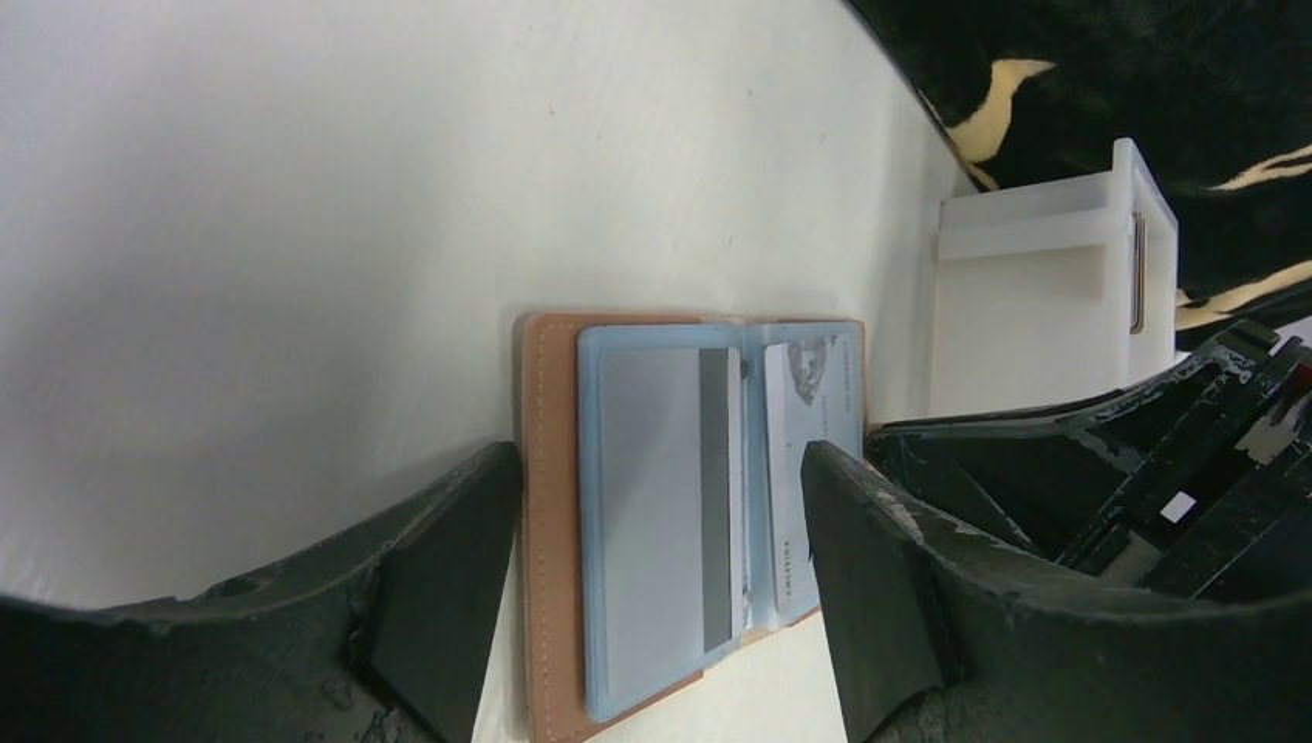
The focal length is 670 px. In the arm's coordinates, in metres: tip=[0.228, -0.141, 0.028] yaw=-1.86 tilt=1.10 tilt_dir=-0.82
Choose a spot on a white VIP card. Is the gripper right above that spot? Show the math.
White VIP card: pixel (813, 367)
Where the gripper would land: (608, 451)
Gap right in the picture ≈ 0.087 m
Gap up in the picture ≈ 0.021 m
Picture right, in the arm's axes = (cos(yaw), sin(yaw)) = (cos(-1.86), sin(-1.86)) = (-0.285, -0.958)
Picture up, in the arm's axes = (-sin(yaw), cos(yaw)) = (0.958, -0.285)
Move = gap right · picture right + gap up · picture up = 0.087 · (-0.285, -0.958) + 0.021 · (0.958, -0.285) = (-0.005, -0.089) m
Goal = tip + move = (0.228, -0.141) + (-0.005, -0.089) = (0.223, -0.230) m
Length of the move = √((-0.005)² + (-0.089)²) = 0.089 m
Lined up (within 0.02 m)? 0.089 ≥ 0.02, so no
